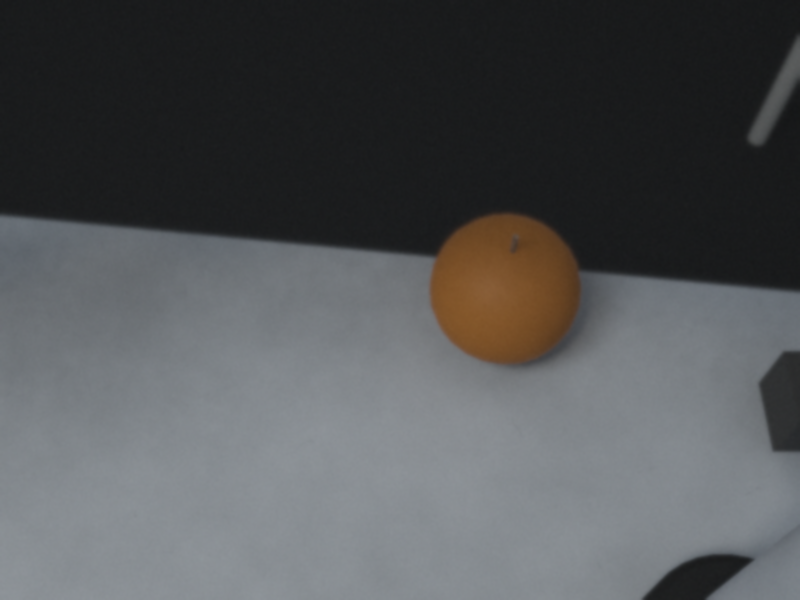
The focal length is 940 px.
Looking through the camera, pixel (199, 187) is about 1.47 metres away.
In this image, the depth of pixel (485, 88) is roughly 1.58 metres.
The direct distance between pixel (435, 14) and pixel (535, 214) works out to 0.46 metres.
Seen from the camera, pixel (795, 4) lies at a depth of 1.69 metres.
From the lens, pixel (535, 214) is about 1.45 metres away.
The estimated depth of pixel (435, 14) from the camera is 1.67 metres.
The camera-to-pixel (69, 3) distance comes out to 1.67 metres.
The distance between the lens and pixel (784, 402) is 0.39 metres.
